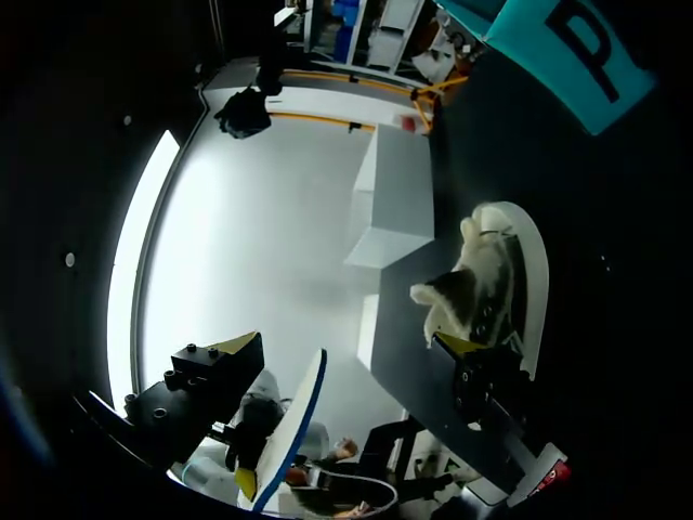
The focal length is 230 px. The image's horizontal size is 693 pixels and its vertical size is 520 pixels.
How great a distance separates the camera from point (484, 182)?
0.30m

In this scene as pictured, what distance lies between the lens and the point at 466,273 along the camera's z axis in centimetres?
19.4

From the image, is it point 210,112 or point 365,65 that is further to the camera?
point 210,112

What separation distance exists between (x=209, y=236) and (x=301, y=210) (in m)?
0.76

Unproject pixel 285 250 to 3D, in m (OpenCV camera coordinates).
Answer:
(-0.448, -0.044, 1.598)

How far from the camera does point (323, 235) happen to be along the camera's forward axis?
5.440 ft

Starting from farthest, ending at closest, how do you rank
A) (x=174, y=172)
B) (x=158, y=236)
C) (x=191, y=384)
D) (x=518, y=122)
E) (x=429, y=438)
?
(x=174, y=172), (x=158, y=236), (x=429, y=438), (x=518, y=122), (x=191, y=384)

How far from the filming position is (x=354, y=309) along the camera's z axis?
5.171 feet

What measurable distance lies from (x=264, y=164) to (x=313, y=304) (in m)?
1.22

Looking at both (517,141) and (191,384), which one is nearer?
(191,384)

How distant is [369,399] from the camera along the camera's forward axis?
4.730 feet

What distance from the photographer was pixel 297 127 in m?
1.87

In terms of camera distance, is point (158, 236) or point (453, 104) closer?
point (453, 104)

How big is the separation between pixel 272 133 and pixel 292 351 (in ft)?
6.08

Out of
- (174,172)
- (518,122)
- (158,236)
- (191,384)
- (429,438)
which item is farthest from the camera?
(174,172)

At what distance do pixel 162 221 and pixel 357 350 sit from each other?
194.4 cm

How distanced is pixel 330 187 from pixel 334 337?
1127mm

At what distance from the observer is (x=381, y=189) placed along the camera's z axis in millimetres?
460

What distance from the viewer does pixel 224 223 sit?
158.3cm

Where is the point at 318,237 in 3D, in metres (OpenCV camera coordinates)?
(-0.212, -0.139, 1.650)

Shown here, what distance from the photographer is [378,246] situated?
0.56m

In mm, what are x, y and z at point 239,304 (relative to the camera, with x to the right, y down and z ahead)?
(-764, 339, 1468)

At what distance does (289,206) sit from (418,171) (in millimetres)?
1346
